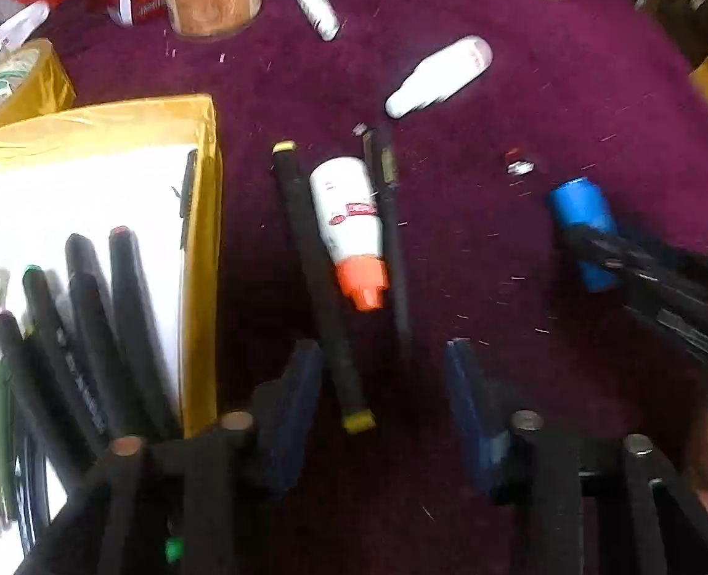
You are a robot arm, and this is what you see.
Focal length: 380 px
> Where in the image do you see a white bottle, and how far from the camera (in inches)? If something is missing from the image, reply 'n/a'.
<349, 222>, 6.6 in
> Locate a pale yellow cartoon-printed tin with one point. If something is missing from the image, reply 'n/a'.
n/a
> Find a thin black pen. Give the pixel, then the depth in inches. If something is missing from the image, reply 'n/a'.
<389, 216>, 7.3 in
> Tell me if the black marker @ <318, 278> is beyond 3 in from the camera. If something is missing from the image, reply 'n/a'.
Yes.
